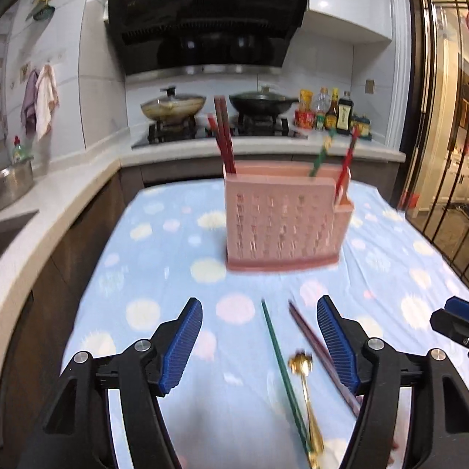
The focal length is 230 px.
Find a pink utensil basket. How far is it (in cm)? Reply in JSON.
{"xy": [285, 222], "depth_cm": 29.3}
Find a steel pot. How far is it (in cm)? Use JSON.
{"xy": [174, 107], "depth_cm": 79.8}
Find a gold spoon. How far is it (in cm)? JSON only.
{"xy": [301, 362], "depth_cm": 21.5}
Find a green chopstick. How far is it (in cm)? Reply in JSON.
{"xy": [293, 403], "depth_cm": 18.3}
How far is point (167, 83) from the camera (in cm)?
100.0
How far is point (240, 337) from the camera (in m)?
0.247
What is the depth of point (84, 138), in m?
0.606
